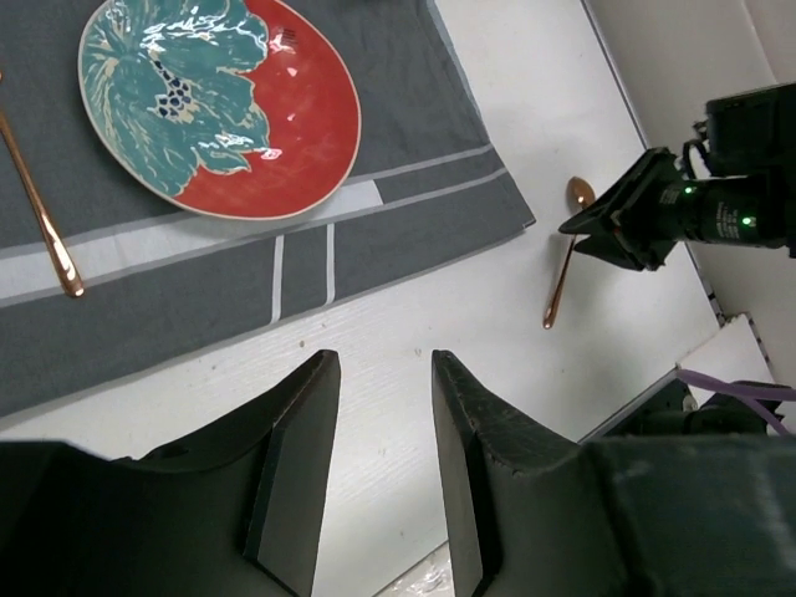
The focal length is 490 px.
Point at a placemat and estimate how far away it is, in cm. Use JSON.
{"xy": [178, 280], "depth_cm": 35.8}
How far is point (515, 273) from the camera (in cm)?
52.4
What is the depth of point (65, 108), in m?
0.344
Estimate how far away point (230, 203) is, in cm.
37.2
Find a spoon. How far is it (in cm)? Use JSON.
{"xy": [578, 189], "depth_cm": 59.3}
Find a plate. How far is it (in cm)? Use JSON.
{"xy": [222, 100], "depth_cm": 39.8}
